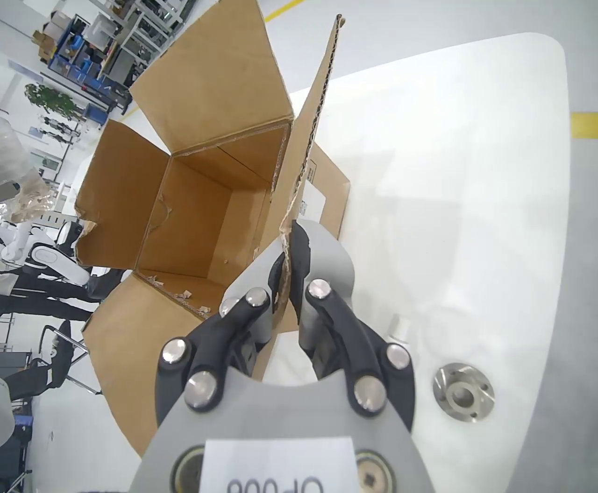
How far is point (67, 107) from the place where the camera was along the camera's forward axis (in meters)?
4.642

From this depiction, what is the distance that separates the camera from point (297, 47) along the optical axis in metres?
1.606

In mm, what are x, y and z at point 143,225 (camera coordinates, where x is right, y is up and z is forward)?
(-277, 17, 407)

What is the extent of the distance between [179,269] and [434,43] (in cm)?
144.2

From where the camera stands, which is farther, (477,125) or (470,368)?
(477,125)

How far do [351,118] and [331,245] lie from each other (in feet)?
1.220

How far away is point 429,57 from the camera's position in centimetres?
33.5

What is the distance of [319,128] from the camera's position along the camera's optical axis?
43.3 cm

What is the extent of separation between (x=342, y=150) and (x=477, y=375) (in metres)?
0.356

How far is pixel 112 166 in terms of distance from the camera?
0.352 metres

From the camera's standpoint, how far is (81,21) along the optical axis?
12.374ft

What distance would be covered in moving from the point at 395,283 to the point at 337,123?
29.9cm

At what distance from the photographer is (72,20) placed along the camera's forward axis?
3695 millimetres

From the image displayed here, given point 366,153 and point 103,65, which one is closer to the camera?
point 366,153

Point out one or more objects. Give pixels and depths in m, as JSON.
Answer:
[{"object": "metal flange", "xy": [463, 395], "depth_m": 0.205}]

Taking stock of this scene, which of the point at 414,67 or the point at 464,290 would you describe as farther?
the point at 414,67

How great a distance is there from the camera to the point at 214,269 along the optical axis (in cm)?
49.9

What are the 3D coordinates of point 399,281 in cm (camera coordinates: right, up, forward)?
(13.6, -6.0, 28.7)
